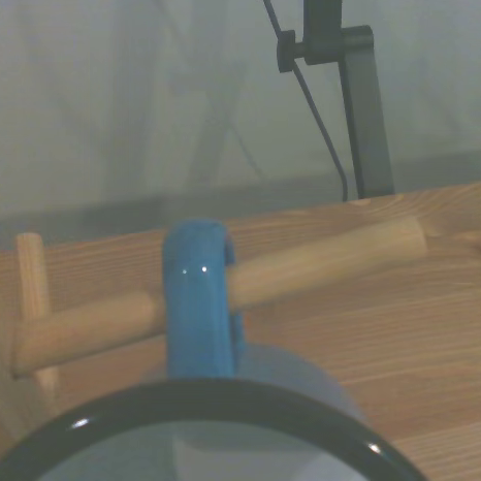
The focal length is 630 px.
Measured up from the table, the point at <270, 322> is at 0.0cm.
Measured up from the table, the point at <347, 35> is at 4.1cm.
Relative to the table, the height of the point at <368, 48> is 3.4cm.
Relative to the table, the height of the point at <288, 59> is 2.7cm.
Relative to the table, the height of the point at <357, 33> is 4.2cm.
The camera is 31.8cm above the table.
